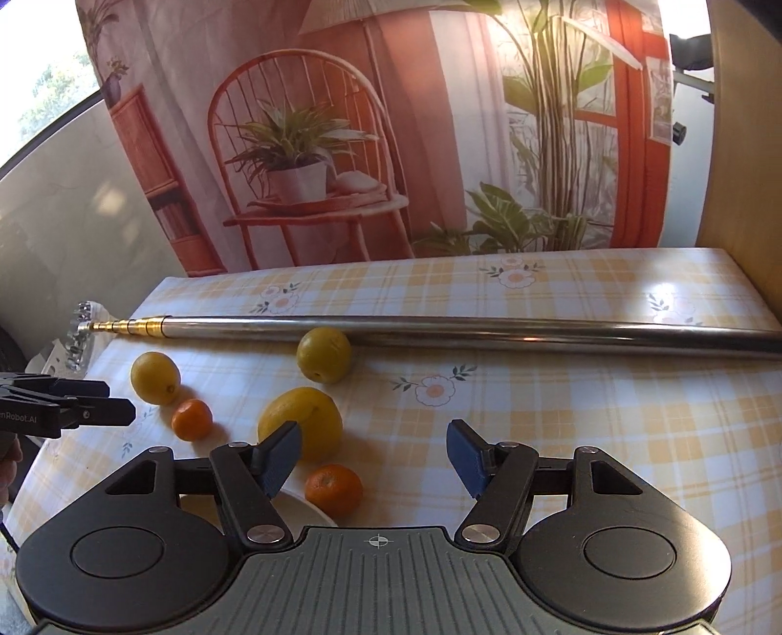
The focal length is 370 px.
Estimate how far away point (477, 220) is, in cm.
65.1
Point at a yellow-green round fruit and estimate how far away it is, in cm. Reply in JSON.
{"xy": [156, 378], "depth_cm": 32.1}
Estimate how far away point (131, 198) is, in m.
0.99
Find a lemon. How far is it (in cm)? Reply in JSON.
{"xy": [308, 406], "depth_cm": 23.9}
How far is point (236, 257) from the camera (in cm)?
91.3
